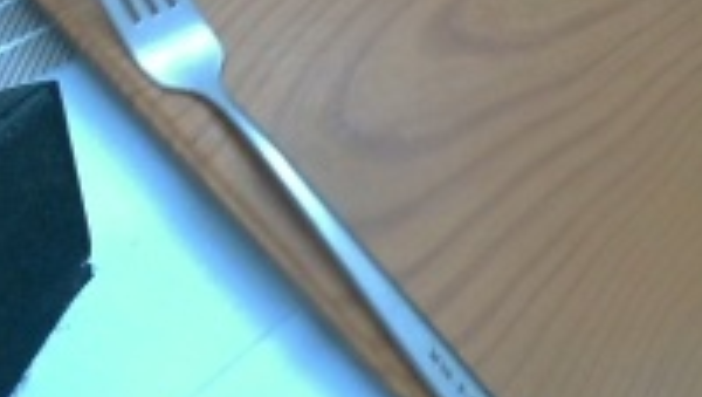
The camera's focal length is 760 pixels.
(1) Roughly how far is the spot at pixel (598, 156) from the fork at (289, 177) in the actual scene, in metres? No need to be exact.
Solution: 0.10 m
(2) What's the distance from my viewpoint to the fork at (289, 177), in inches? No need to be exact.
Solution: 8 in
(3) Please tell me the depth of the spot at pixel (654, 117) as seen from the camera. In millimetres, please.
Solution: 252 mm
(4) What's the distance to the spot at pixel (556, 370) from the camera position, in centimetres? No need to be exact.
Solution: 20 cm
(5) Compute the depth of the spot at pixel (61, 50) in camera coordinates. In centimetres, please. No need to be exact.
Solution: 21 cm
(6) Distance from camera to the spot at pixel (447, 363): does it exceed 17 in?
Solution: nope
